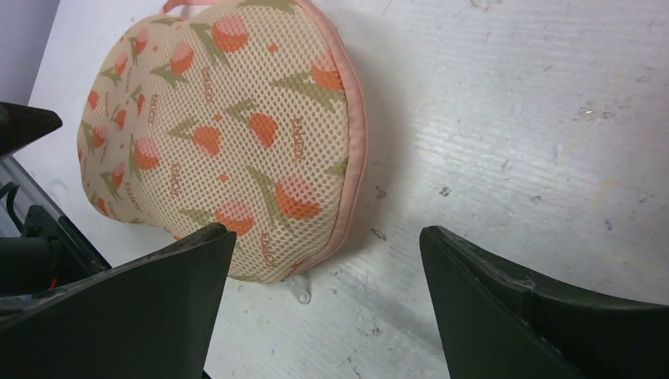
<question>What distance lies between the bag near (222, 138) and the tips of the gripper? Roughly is fine.</question>
<answer>Around 4 in, I'd say.</answer>
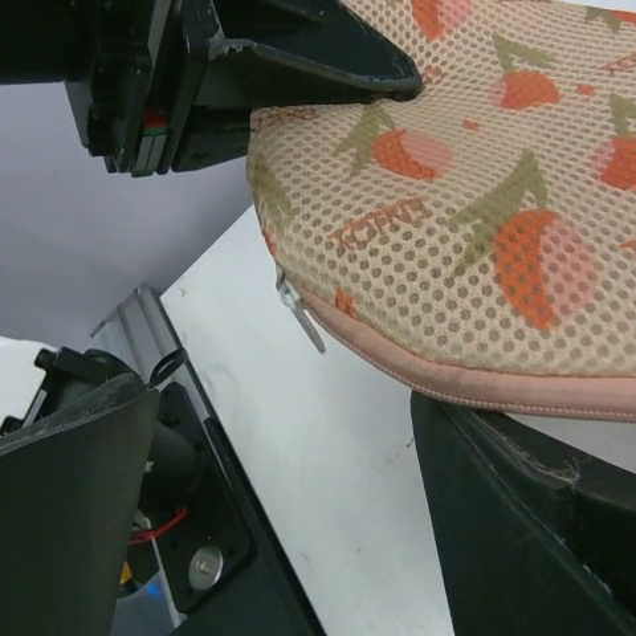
<question>What distance lies between the bag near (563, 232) and the tips of the gripper? Roughly is fine.</question>
<answer>Around 3 in, I'd say.</answer>
